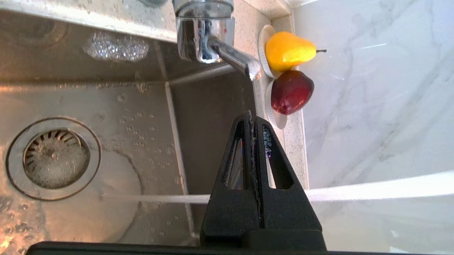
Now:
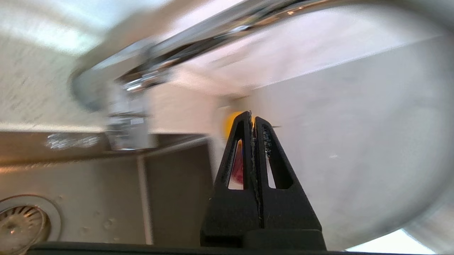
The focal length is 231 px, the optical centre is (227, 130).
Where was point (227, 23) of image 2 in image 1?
out of view
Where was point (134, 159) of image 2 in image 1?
[163, 86]
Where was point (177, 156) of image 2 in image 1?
[214, 82]
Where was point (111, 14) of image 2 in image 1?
out of view
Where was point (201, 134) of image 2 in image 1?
[246, 55]
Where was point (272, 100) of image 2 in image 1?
[323, 19]
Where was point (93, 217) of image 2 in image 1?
[129, 145]
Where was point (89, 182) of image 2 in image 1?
[120, 108]
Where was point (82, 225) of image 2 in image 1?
[119, 152]
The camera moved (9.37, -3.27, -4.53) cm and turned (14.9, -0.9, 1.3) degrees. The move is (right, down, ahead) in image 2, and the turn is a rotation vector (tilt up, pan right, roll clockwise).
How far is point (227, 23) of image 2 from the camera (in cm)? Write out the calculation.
Match in image 1: out of view, so can't triangulate
Depth by eye: about 19.8 cm
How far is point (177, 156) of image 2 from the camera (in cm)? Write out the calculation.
Match in image 1: (214, 82)
Lens distortion: small
Without the rotation = (214, 82) rotated by (-14.9, 0.9, -1.3) degrees = (217, 143)
Shift in x = 217 - 177 = 40 px
Pixels from centre = 217 - 227 = -10 px
Depth = (focal length * move right - pixels from centre * move ahead) / shift = (231 * 9.37 - (-10) * (-4.53)) / 40 = (2164.47 - 45.3) / 40 = 2119.17 / 40 = 53.0 cm
